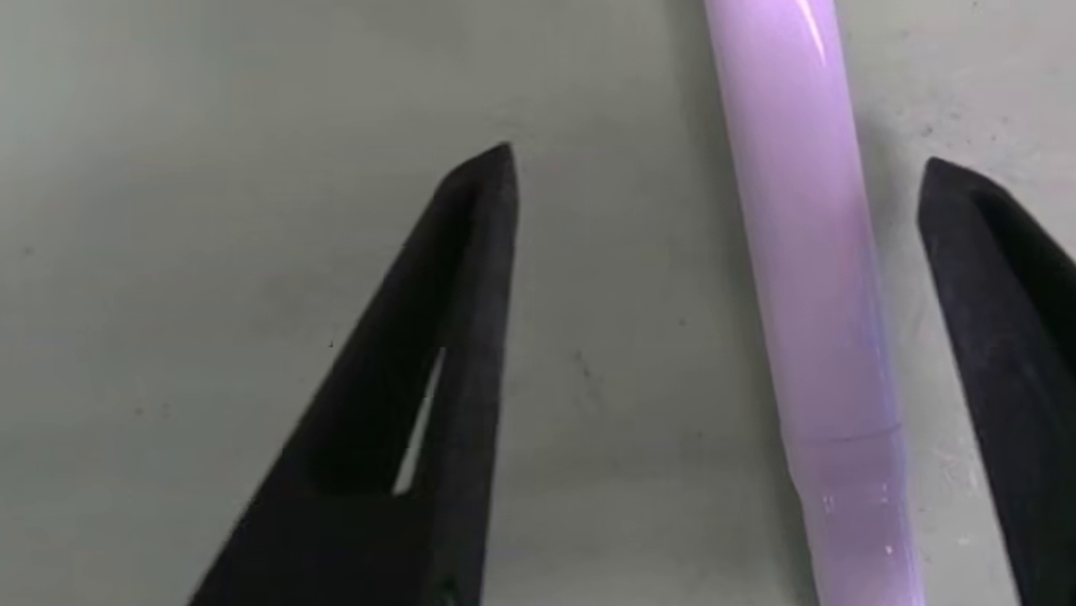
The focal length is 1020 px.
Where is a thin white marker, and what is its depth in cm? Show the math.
Position in the image: (803, 161)
Opposite edges: (735, 173), (858, 152)
Apparent size = sqrt((858 - 735)**2 + (173 - 152)**2) = 125 px
Physical size ~ 1.6 cm
Depth = focal length * physical size / apparent size = 1020 * 1.6 / 125 = 13.1 cm
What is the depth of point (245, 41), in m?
0.139
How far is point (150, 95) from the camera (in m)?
0.140
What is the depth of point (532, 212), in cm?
14.1
